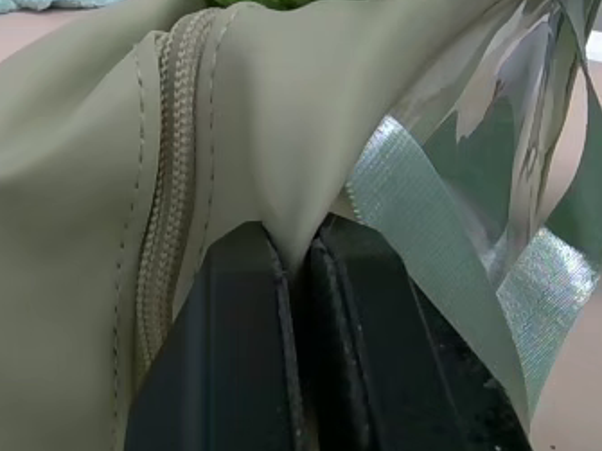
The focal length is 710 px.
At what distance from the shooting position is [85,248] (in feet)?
0.369

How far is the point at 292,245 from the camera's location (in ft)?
0.300

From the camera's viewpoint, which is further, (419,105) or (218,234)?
(419,105)

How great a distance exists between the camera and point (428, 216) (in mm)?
124

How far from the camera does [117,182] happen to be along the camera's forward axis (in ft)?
0.357

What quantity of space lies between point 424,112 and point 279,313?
0.077 m

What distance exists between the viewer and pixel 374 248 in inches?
3.28

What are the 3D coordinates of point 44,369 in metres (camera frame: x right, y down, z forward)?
(-0.043, 0.024, 0.117)

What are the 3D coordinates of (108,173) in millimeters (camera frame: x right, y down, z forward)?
(-30, -8, 108)

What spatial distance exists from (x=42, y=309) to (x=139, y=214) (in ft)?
0.079

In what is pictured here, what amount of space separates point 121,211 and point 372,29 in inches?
1.99

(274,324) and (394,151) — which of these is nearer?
(274,324)

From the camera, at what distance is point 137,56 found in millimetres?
116

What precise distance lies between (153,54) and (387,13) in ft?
0.132

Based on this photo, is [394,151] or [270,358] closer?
[270,358]

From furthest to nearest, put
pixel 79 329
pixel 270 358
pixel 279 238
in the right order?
1. pixel 79 329
2. pixel 279 238
3. pixel 270 358

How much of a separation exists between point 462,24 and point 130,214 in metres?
0.075

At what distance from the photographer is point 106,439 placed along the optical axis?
119 mm

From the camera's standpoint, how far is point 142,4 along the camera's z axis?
0.434ft

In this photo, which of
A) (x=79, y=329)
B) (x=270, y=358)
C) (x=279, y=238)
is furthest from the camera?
(x=79, y=329)

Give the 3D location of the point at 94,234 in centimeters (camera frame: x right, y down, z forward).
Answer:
(-3.3, 0.1, 11.2)

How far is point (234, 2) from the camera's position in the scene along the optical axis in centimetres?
13.2
